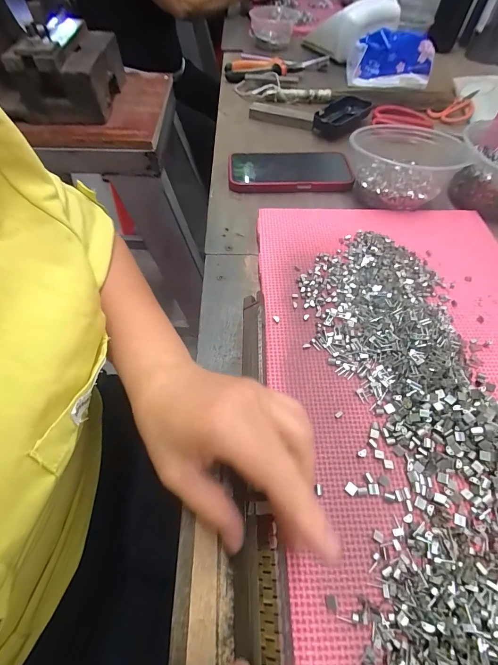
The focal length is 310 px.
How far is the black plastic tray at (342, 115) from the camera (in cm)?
52.5
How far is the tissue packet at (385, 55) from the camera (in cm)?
60.5
